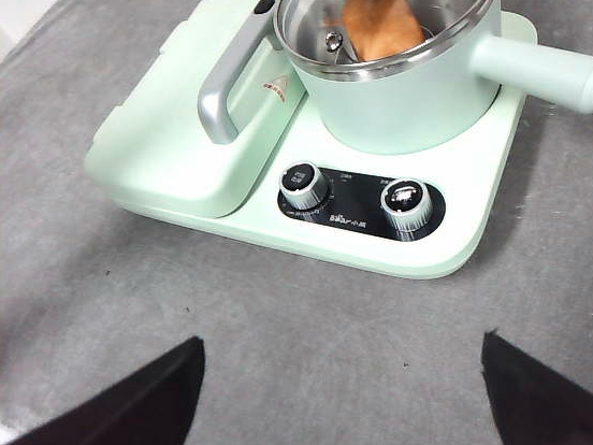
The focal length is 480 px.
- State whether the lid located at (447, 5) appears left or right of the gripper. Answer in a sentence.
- To line up with the lid located at (447, 5), the gripper must shift right.
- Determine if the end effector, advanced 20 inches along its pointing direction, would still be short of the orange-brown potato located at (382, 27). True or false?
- false
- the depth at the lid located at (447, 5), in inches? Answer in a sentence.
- The camera is separated from the lid located at (447, 5) by 14.7 inches.
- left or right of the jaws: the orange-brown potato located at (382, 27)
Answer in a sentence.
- The side of the gripper that the orange-brown potato located at (382, 27) is on is the right.
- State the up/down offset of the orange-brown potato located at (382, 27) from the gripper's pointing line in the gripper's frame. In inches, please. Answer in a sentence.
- The up/down offset of the orange-brown potato located at (382, 27) from the tool axis, in the end effector's frame, is 3.3 inches up.
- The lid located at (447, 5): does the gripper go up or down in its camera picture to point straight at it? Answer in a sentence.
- Judging by the wrist camera, the tool tip reaches alignment with the lid located at (447, 5) by moving up.
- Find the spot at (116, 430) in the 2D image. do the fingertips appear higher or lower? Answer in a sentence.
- In the 2D image, the fingertips appear higher than the spot at (116, 430).
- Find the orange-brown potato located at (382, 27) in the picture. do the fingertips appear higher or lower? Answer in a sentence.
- The fingertips are lower in the picture.
